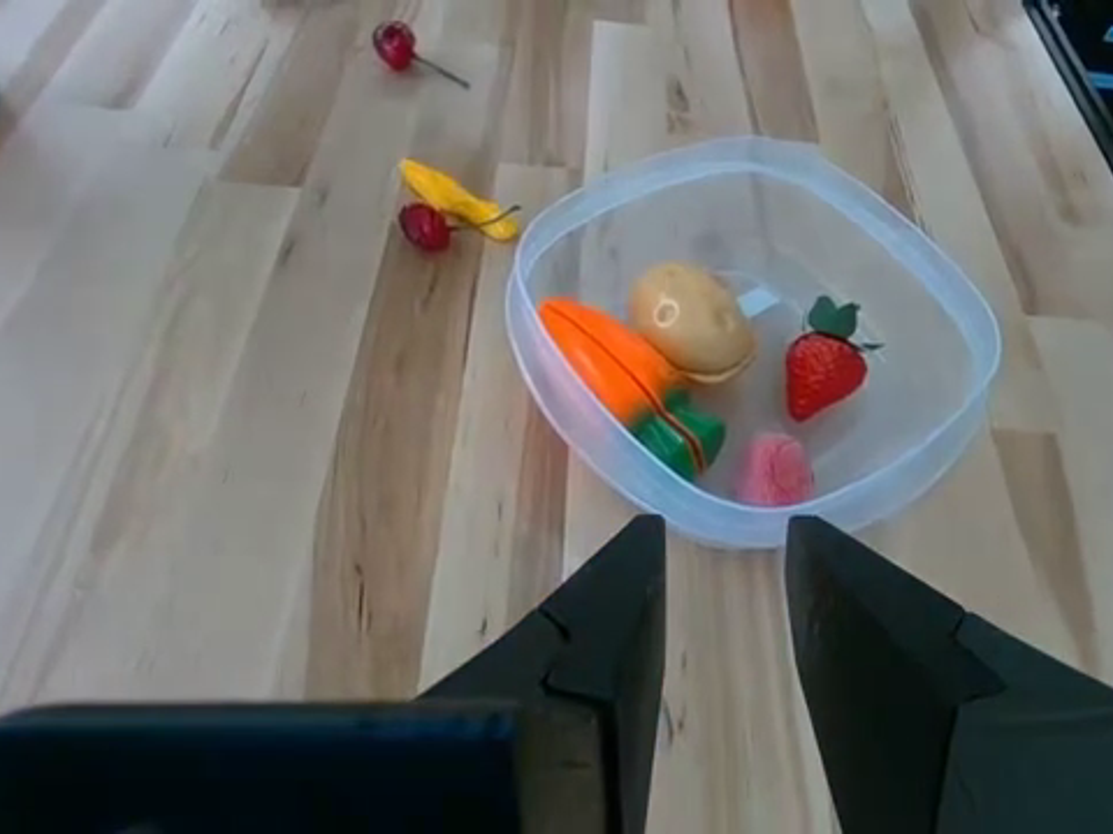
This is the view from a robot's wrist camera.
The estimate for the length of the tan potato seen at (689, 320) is 2.2 inches.
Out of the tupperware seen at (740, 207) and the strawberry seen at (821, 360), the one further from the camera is the tupperware.
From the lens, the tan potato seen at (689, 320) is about 11.2 inches away.
